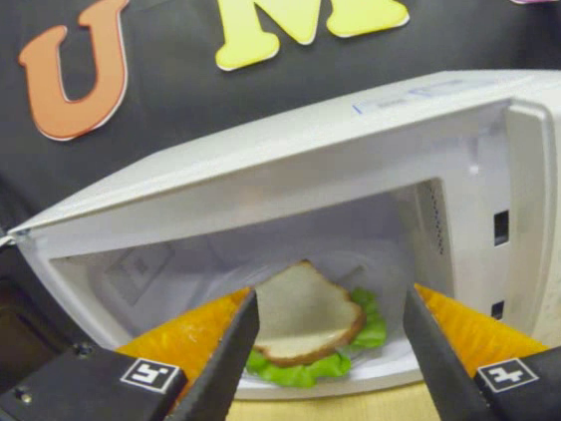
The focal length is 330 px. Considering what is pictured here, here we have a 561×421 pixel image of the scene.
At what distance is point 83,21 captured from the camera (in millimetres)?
470

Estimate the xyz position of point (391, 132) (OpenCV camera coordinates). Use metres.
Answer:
(0.046, -0.037, 0.124)

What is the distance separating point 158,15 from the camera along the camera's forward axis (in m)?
0.461

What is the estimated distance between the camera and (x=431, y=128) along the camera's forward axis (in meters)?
0.120

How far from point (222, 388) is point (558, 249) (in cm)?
16.2

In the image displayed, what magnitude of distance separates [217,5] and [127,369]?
1.987 ft

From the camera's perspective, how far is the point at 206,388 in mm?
82

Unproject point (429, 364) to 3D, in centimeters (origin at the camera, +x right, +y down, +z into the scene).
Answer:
(5.3, 6.9, 9.9)

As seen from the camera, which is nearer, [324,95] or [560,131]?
[560,131]

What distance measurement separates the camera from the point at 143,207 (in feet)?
0.532

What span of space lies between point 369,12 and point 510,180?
0.483m

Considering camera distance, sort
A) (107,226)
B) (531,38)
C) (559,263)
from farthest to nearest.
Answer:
(531,38) > (107,226) > (559,263)

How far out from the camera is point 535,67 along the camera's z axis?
0.400m

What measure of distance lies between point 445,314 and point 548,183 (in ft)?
0.257

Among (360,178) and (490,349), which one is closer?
(490,349)

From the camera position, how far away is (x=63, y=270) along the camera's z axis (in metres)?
0.200

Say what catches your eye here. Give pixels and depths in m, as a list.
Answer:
- round tray [379, 375]: 0.226 m
- sandwich [304, 321]: 0.279 m

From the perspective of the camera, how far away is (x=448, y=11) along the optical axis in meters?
0.402
